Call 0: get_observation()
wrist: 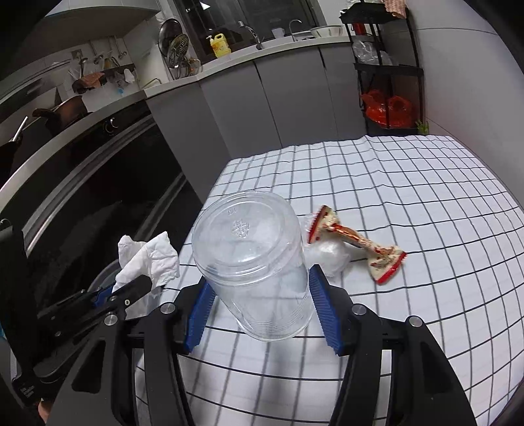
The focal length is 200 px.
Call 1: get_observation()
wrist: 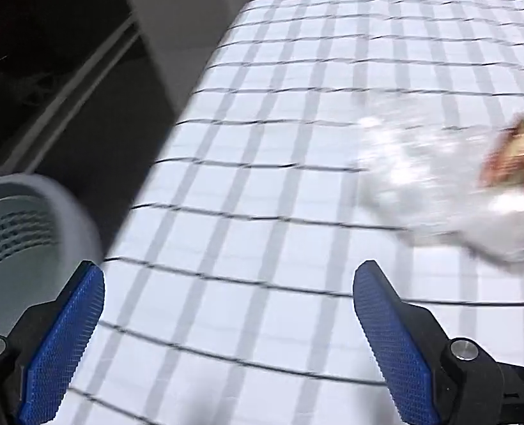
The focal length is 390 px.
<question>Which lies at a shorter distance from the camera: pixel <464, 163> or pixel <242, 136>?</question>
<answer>Pixel <464, 163></answer>
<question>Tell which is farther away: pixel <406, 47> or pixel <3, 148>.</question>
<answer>Pixel <3, 148></answer>
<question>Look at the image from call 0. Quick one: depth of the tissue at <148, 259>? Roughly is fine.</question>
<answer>185 millimeters</answer>
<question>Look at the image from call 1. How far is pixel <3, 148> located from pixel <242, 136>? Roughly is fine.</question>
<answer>376 millimeters</answer>
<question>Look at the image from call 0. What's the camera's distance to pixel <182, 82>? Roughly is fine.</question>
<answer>781 millimeters</answer>
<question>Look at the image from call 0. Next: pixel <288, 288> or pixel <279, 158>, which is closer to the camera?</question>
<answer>Pixel <288, 288></answer>
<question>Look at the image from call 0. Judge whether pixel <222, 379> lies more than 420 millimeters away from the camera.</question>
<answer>No</answer>
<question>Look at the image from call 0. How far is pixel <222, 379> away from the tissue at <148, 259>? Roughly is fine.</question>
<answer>156 millimeters</answer>
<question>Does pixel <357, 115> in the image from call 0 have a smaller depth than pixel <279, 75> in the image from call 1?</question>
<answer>No</answer>
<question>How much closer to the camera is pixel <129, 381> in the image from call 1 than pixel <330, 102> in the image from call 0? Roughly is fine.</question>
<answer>728 millimeters</answer>
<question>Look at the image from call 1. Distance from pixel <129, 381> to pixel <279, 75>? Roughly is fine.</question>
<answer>290 millimeters</answer>
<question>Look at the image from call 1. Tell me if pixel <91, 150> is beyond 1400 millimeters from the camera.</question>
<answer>No</answer>
